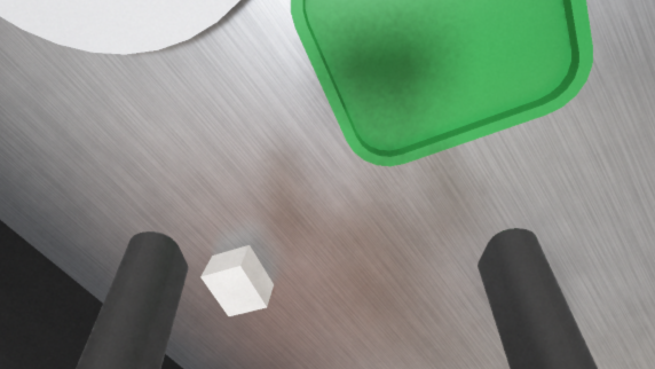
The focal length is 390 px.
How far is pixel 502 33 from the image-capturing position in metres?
0.225

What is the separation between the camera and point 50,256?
0.352 m

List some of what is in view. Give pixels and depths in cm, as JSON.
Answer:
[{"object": "block", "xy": [238, 281], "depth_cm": 30.9}, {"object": "tray", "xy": [441, 53], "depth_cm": 23.4}]

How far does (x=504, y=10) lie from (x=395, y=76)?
0.227 ft

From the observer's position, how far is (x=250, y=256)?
0.319m

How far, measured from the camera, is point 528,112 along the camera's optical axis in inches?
9.28

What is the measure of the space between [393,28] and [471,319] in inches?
9.86

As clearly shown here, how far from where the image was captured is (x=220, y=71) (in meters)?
0.255

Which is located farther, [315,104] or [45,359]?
[45,359]

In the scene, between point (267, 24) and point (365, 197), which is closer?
point (267, 24)

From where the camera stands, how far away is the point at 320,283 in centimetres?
33.7

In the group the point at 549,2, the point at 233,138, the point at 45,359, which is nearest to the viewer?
the point at 549,2

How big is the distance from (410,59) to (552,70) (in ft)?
0.276

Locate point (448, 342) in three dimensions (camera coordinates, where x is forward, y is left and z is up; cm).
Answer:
(35.6, -10.9, -14.2)

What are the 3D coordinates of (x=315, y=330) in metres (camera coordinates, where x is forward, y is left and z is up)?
(0.366, 0.011, -0.135)

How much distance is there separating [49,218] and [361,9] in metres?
0.303

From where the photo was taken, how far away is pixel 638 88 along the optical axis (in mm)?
235

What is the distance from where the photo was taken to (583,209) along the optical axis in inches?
10.95
